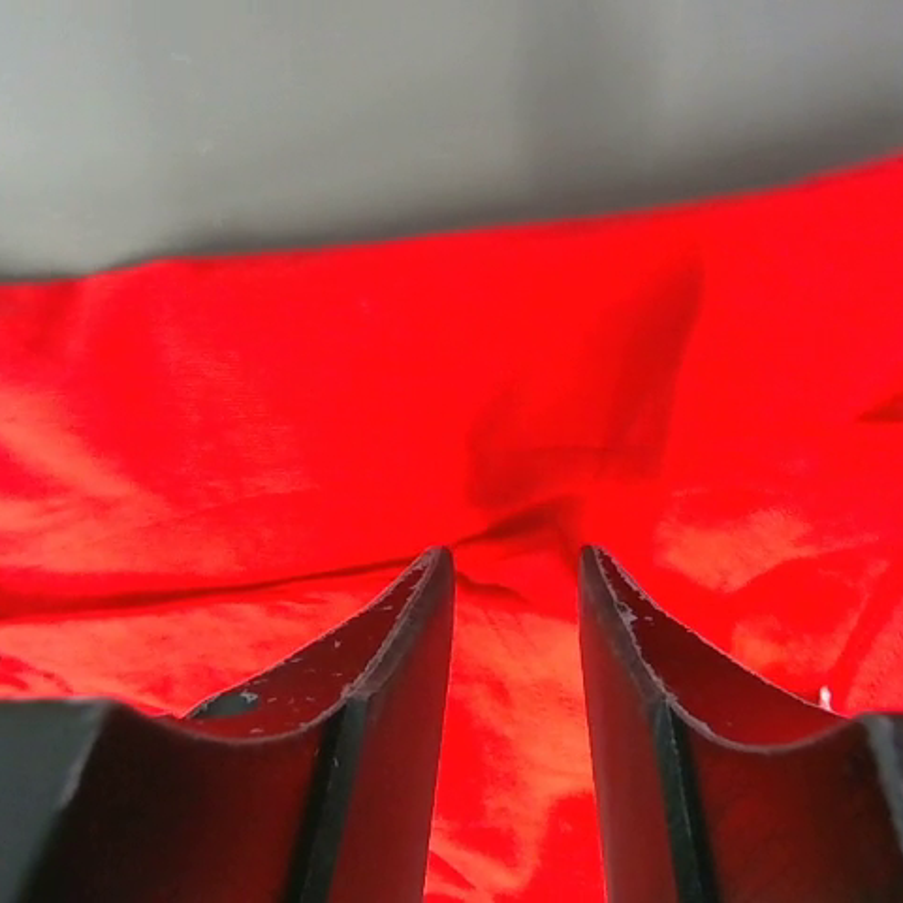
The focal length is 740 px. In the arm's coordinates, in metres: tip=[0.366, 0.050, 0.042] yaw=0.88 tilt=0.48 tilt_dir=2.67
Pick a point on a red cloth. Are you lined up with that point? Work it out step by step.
Red cloth: at (768, 396)
Going straight down, the gripper lands at: (524, 513)
Offset right in the image ~ 0.049 m
Offset up in the image ~ 0.032 m
Image right, in the arm's axes = (cos(yaw), sin(yaw)) = (cos(0.88), sin(0.88)) = (0.637, 0.771)
Image up, in the arm's axes = (-sin(yaw), cos(yaw)) = (-0.771, 0.637)
Move = offset right * image right + offset up * image up = 0.049 * (0.637, 0.771) + 0.032 * (-0.771, 0.637) = (0.007, 0.058) m
Target = tip + move = (0.366, 0.050) + (0.007, 0.058) = (0.373, 0.108) m
Length of the move = sqrt(0.007**2 + 0.058**2) = 0.058 m
Lined up (within 0.02 m)? 0.058 >= 0.02, so no
